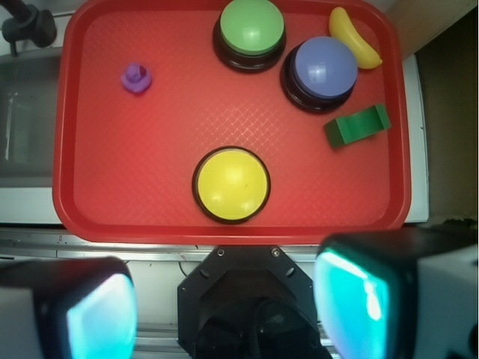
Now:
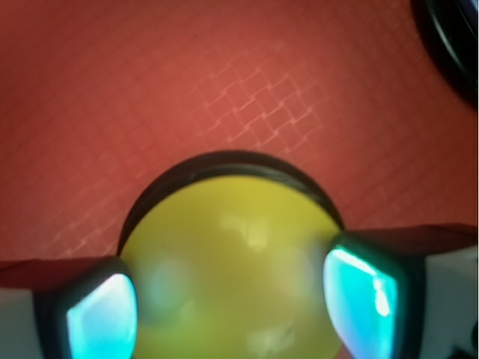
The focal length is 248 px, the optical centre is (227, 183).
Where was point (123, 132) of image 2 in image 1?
[180, 153]
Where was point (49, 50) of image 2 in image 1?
[146, 128]
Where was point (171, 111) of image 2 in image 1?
[195, 143]
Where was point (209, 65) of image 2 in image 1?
[206, 125]
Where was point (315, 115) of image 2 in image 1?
[245, 135]
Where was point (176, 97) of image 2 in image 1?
[196, 138]
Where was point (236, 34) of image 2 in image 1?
[213, 112]
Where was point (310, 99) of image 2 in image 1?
[242, 130]
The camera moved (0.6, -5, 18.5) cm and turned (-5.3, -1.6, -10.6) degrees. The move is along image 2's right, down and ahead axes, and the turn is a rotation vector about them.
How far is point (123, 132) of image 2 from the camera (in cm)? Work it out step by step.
Match in image 1: (180, 153)
Lens distortion: small
Without the rotation = (180, 153) rotated by (5.3, 1.6, 10.6) degrees = (195, 122)
Shift in x = 195 - 123 = 72 px
Pixels from centre = 195 - 227 = -32 px
Depth = (focal length * move right - pixels from centre * move ahead) / shift = (248 * 0.6 - (-32) * 18.5) / 72 = (148.8 - (-592)) / 72 = 740.8 / 72 = 10.3 cm
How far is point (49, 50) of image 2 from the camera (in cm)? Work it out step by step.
Match in image 1: (146, 128)
Lens distortion: too large to triangulate
Estimated depth ~ 9.9 cm
